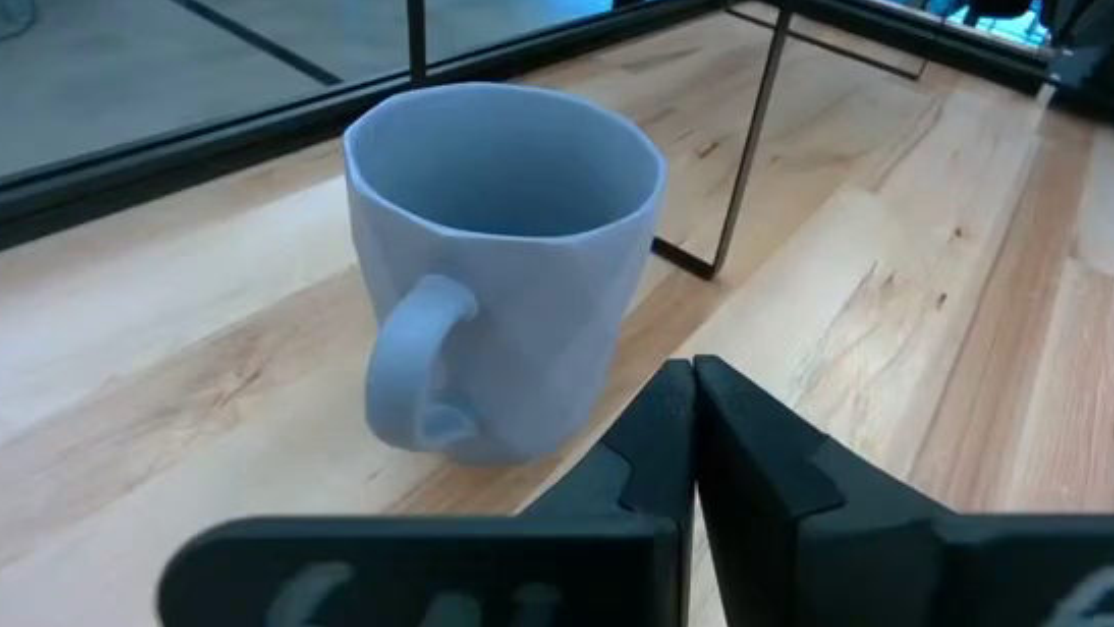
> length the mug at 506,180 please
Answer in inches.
4.7 in.
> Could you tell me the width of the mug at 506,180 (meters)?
0.073 m.
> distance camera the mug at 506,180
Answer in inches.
8.8 in.
